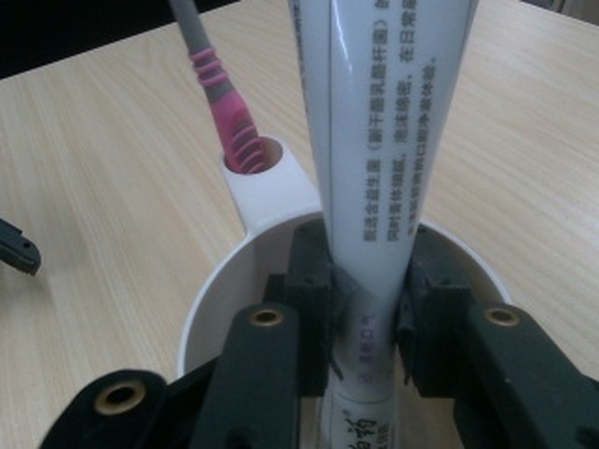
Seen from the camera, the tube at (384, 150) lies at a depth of 6.1 centimetres.
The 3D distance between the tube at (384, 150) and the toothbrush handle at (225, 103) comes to 7.4 centimetres.
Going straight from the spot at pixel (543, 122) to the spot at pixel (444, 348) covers 26.9 centimetres.
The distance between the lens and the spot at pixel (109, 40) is 48.8 centimetres.
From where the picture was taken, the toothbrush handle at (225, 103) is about 12.2 centimetres away.
